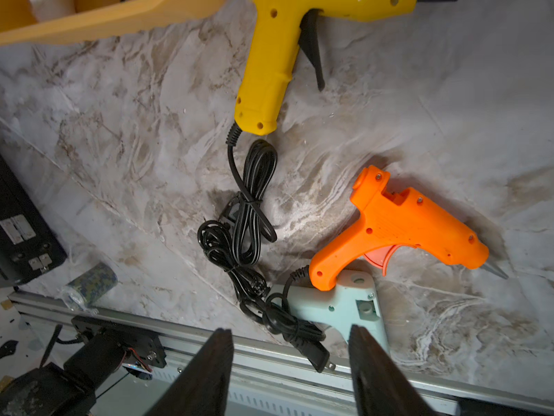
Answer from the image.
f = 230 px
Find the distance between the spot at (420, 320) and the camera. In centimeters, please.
21.1
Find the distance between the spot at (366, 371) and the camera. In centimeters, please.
7.4
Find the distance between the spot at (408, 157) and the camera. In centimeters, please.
16.5
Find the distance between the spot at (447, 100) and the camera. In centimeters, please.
14.5
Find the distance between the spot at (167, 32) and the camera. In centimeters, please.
19.7
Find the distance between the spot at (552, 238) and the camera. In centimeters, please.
15.1
